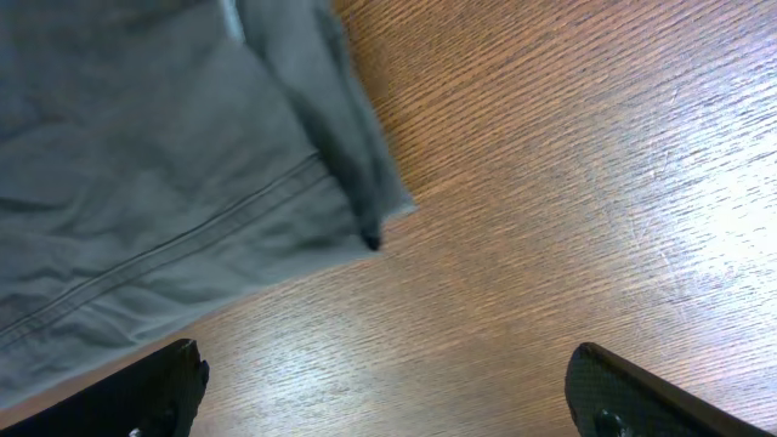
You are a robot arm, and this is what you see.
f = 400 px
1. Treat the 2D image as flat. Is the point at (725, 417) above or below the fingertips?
below
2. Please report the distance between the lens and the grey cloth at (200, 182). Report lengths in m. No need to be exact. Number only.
0.19
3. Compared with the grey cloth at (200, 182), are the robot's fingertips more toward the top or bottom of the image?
bottom
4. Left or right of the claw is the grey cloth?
left
